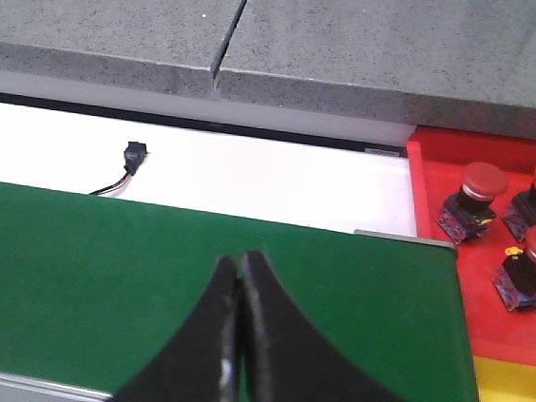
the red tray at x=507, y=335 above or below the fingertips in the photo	below
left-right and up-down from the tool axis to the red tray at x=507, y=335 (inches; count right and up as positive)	(8, -8)
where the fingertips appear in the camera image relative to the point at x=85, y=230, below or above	below
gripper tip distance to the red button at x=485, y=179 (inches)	14
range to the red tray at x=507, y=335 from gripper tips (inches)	14
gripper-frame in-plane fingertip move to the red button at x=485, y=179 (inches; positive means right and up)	(8, -3)
